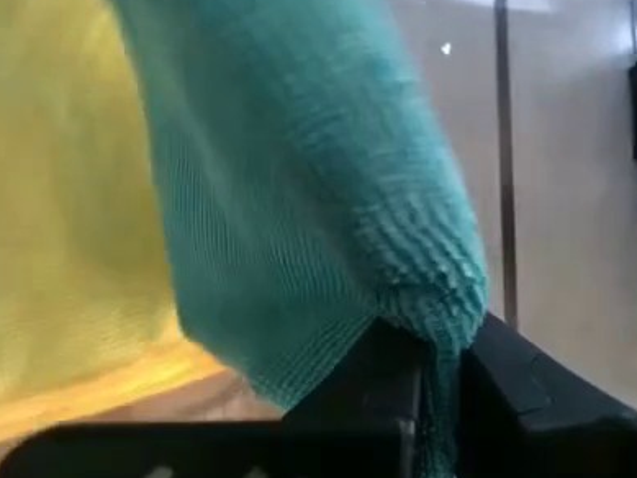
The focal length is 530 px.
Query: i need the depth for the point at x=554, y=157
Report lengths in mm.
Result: 1889 mm.
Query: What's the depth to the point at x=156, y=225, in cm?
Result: 21.7 cm.
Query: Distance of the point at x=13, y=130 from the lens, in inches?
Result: 7.6 in.
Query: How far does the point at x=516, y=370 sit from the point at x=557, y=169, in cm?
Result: 204.2 cm.
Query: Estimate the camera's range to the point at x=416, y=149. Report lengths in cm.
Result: 8.8 cm.
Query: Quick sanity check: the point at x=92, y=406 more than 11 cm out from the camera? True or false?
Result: True.
